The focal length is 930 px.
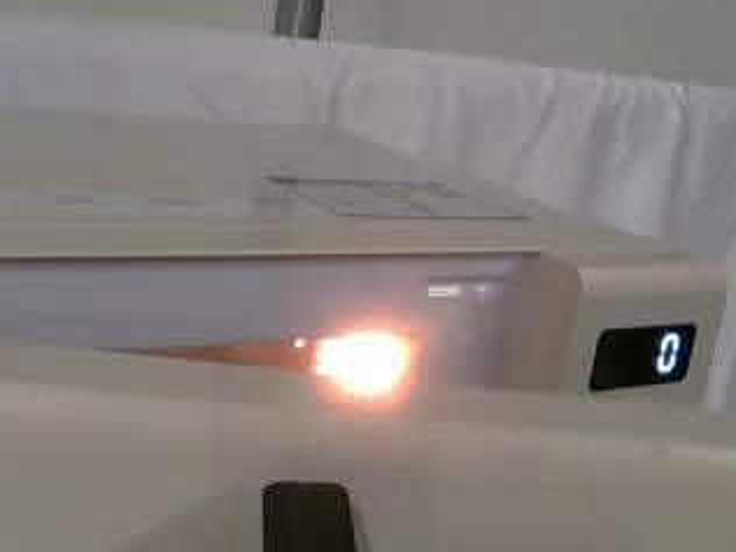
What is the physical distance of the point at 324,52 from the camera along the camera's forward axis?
2.131ft

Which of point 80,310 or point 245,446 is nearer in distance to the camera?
point 245,446

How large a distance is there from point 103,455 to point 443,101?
0.580m

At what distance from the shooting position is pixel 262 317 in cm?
27.0

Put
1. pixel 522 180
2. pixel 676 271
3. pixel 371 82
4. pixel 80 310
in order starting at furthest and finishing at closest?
pixel 522 180, pixel 371 82, pixel 676 271, pixel 80 310

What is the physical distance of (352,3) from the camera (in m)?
0.934

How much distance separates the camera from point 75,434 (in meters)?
0.169

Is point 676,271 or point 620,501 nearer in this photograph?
point 620,501

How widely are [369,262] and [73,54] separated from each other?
34.2 centimetres

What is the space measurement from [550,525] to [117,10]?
0.721m

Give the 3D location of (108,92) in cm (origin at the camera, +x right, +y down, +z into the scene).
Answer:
(-16.3, -11.6, 56.1)

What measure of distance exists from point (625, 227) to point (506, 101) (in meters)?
0.191

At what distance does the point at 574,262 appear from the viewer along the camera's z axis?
339 mm

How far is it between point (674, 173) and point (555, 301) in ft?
1.957

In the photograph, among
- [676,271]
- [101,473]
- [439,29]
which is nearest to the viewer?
[101,473]

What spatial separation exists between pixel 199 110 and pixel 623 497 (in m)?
0.462

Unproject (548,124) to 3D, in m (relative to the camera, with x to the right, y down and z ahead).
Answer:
(0.148, -0.127, 0.781)

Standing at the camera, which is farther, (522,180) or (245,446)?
(522,180)

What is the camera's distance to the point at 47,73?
0.537 meters

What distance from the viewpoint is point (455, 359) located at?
31.6cm

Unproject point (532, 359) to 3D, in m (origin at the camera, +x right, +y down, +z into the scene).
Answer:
(0.056, 0.028, 0.335)

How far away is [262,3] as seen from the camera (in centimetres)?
87.8

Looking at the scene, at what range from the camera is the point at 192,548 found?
0.177 m
